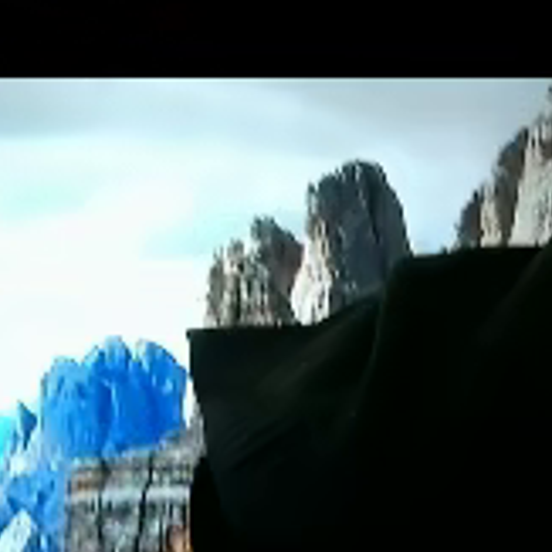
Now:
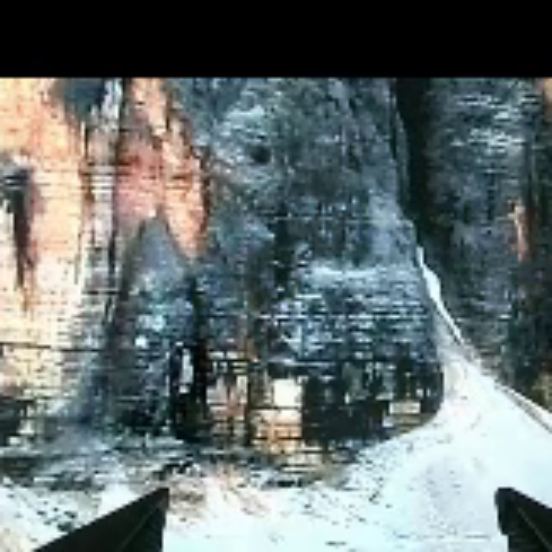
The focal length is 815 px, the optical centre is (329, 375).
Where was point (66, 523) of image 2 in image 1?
out of view
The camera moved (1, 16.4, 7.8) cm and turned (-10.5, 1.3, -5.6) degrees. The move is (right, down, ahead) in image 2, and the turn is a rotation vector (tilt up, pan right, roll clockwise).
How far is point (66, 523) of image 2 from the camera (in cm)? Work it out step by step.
Match in image 1: out of view, so can't triangulate
Depth: about 32.1 cm
